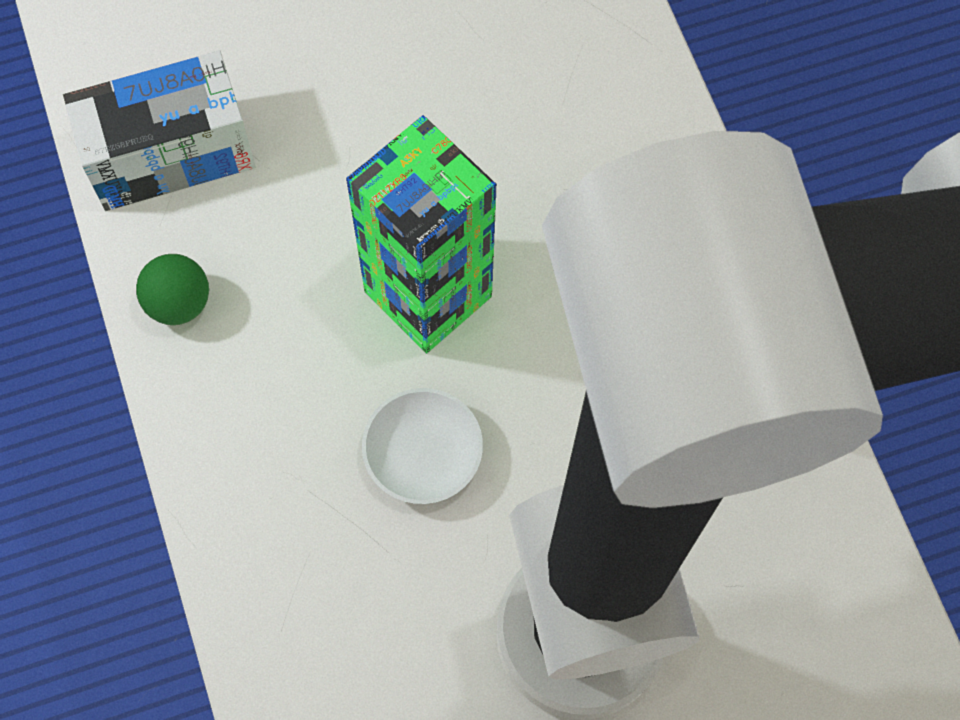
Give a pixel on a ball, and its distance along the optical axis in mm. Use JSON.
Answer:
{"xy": [172, 289], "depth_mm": 1115}

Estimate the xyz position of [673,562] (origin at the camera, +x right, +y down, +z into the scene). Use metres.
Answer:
(0.094, 0.098, 0.718)

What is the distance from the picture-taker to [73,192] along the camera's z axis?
1.201 metres

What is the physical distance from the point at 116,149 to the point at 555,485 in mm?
420

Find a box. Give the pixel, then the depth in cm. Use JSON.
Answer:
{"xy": [159, 130], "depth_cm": 113.3}

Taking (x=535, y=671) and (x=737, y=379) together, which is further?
(x=535, y=671)

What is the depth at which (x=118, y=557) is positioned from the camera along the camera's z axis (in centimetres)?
174.5

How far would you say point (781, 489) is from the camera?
3.671 ft

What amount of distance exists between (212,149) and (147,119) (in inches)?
2.18

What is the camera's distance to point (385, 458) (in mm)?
1119

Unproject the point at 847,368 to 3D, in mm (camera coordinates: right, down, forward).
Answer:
(117, 3, 472)

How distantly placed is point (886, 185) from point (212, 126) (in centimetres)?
108.0

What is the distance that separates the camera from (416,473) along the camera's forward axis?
1.117 metres

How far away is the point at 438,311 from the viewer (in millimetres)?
1098

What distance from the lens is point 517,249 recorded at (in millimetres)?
1187

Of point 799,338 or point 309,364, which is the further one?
point 309,364

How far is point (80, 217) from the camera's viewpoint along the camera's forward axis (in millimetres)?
1194

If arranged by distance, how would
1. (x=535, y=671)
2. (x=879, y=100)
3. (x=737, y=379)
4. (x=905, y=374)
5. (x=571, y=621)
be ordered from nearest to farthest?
1. (x=737, y=379)
2. (x=905, y=374)
3. (x=571, y=621)
4. (x=535, y=671)
5. (x=879, y=100)

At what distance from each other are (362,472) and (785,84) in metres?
1.090
